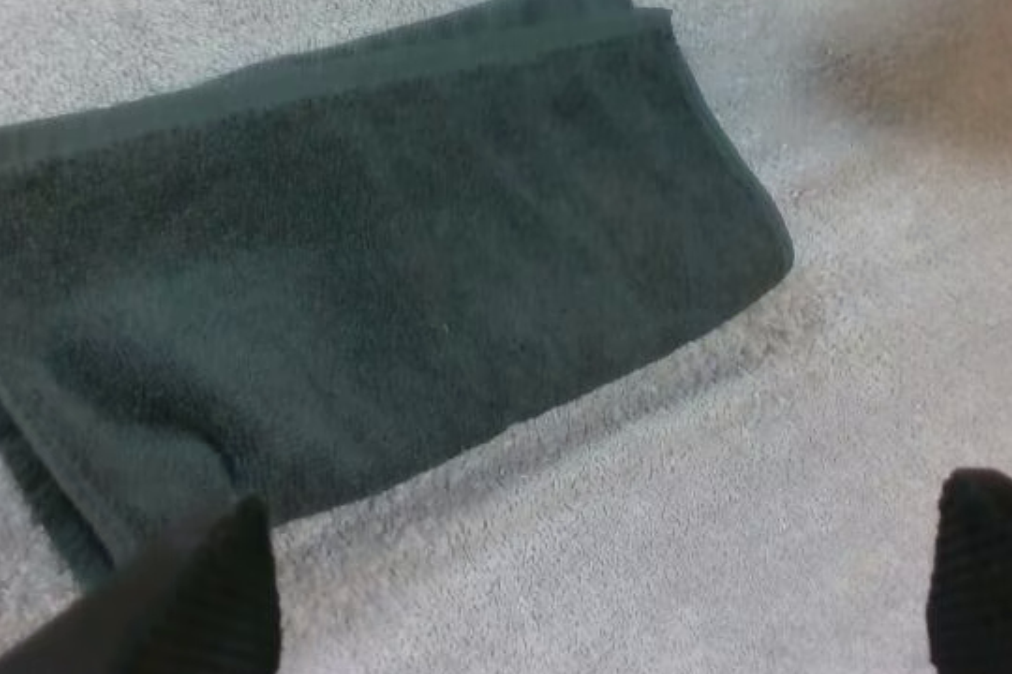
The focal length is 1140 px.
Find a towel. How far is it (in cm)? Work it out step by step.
Pixel: (297, 278)
Opposite edges: (291, 59), (418, 470)
Apparent size = sqrt((418 - 291)^2 + (470 - 59)^2) = 430 px
True size ≈ 14.3 cm
Distance from the camera = focal length * true size / apparent size = 1140 * 14.3 / 430 = 37.9 cm
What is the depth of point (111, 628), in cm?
7.3
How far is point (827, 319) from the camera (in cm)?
47.2
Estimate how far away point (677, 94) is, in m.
0.462
